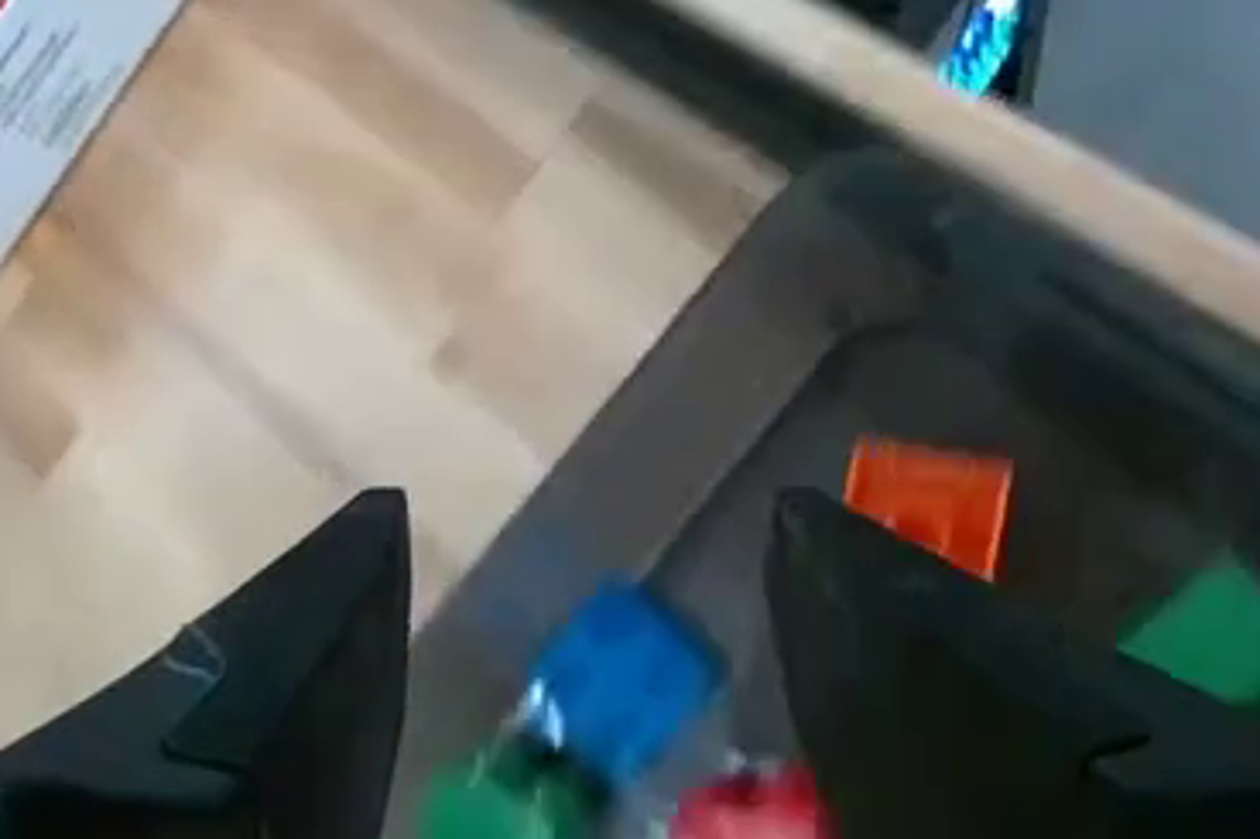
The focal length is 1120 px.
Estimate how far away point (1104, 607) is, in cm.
23.8
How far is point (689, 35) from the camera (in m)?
0.285
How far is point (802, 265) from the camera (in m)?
0.222
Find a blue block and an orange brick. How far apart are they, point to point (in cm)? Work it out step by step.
Blue block: pixel (624, 676), depth ≈ 25.0 cm
Orange brick: pixel (929, 494), depth ≈ 23.2 cm
Gap across the image ≈ 7.5 cm
Depth gap = 25.0 - 23.2 = 1.8 cm
Straight-line distance = √(gap across the image² + depth gap²) = √(7.5² + 1.8²) = 7.7 cm
